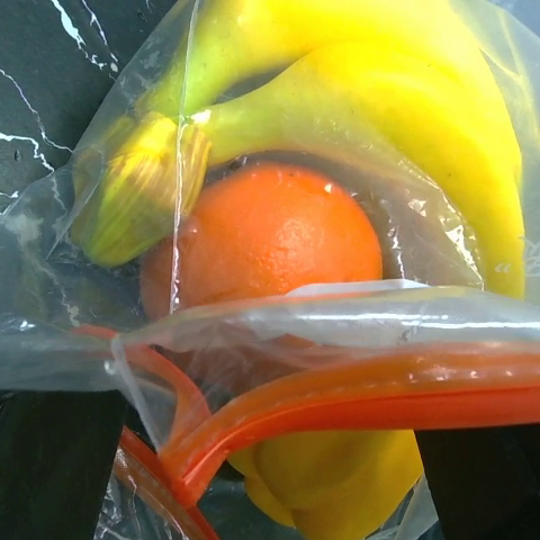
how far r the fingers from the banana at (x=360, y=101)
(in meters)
0.08

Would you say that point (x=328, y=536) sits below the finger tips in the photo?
yes

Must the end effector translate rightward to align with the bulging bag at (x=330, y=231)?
yes

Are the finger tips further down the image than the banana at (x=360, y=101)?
yes

